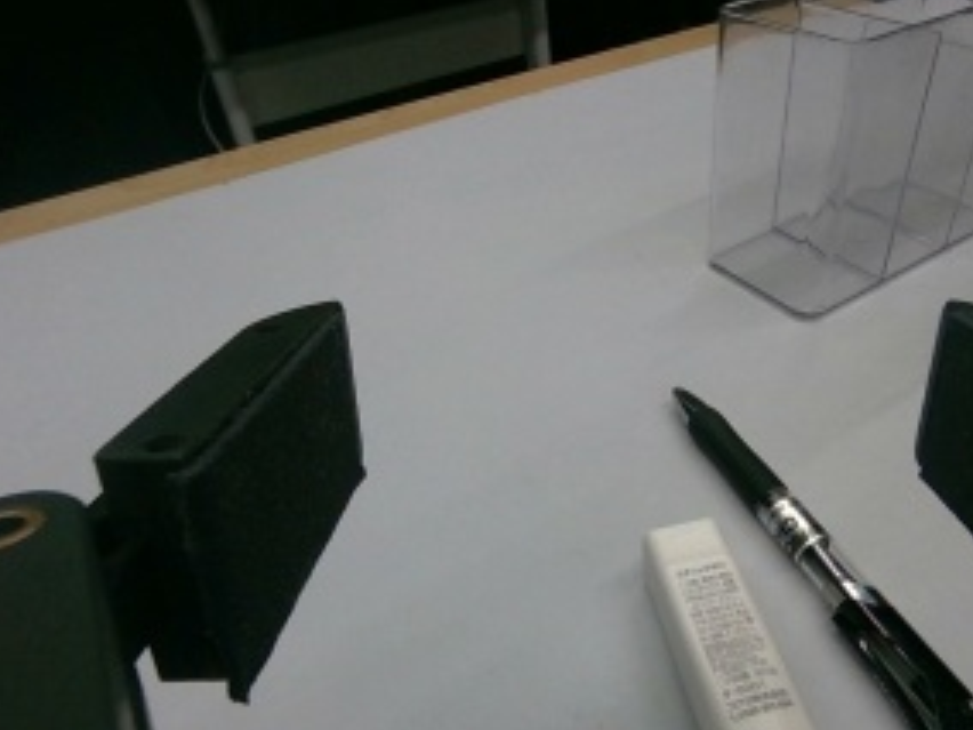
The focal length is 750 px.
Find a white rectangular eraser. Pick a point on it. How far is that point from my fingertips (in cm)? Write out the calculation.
Where the fingertips would meet: at (655, 390), depth ≈ 11.2 cm
White rectangular eraser: at (728, 670), depth ≈ 15.8 cm
Ahead = object depth - fingertip depth = 15.8 - 11.2 = 4.6 cm
Right of the fingertips ≈ 2.0 cm
Down from the fingertips ≈ 6.0 cm
Total distance = √(ahead² + right² + down²) = √(4.6² + 2.0² + 6.0²) = 7.8 cm
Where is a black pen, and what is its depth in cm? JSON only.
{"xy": [841, 584], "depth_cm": 18.7}
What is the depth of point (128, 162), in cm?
168.7
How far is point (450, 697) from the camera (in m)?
0.18
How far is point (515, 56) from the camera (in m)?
1.90
